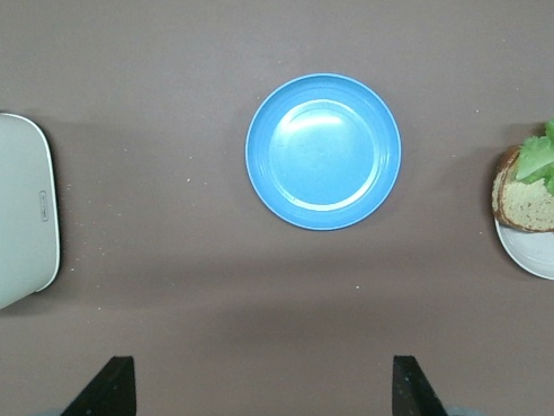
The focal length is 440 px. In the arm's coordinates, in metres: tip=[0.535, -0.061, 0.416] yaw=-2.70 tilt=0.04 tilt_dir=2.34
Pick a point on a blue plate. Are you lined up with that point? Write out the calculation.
Blue plate: at (323, 150)
Spot straight below the gripper: (281, 207)
Error right in the picture ≈ 0.057 m
Error up in the picture ≈ 0.072 m
Picture right, in the arm's axes = (cos(yaw), sin(yaw)) = (cos(-2.70), sin(-2.70)) = (-0.904, -0.427)
Picture up, in the arm's axes = (-sin(yaw), cos(yaw)) = (0.427, -0.904)
Move = error right · picture right + error up · picture up = 0.057 · (-0.904, -0.427) + 0.072 · (0.427, -0.904) = (-0.021, -0.089) m
Target = tip + move = (0.535, -0.061) + (-0.021, -0.089) = (0.514, -0.150) m
Length of the move = √((-0.021)² + (-0.089)²) = 0.091 m
Lined up (within 0.02 m)? 0.091 ≥ 0.02, so no
